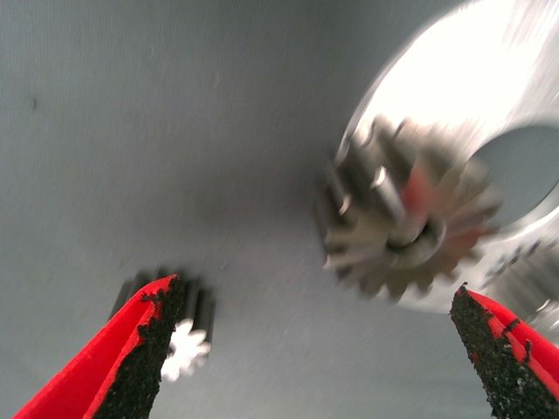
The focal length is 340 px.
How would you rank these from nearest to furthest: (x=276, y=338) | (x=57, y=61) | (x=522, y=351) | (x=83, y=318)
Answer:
(x=522, y=351), (x=57, y=61), (x=83, y=318), (x=276, y=338)

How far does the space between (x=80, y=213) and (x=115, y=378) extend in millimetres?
87

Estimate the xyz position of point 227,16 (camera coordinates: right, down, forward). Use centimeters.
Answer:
(-1.7, -5.7, 9.8)

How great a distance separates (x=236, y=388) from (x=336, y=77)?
0.18m

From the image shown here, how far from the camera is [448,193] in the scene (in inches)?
3.70

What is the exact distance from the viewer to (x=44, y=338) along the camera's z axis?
16.4 centimetres

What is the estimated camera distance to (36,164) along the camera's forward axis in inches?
4.57

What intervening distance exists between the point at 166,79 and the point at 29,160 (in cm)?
5.6

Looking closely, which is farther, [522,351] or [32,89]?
[32,89]

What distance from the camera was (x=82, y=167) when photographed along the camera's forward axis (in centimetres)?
11.8

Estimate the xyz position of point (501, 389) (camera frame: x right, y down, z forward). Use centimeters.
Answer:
(4.8, 3.9, 7.5)

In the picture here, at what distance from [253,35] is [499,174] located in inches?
4.25

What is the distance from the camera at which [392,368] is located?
21.0cm

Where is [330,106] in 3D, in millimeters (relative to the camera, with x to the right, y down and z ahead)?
(15, -36, 114)

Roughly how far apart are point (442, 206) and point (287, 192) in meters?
0.06

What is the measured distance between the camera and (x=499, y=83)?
0.11 metres

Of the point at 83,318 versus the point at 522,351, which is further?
the point at 83,318

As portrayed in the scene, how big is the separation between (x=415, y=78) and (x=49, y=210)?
0.454 feet

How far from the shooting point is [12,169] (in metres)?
0.12

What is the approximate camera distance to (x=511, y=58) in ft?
0.36

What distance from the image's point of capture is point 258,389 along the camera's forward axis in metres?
0.21

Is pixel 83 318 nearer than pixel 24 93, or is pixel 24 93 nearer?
pixel 24 93

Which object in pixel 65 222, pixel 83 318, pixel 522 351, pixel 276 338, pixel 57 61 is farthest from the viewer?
pixel 276 338
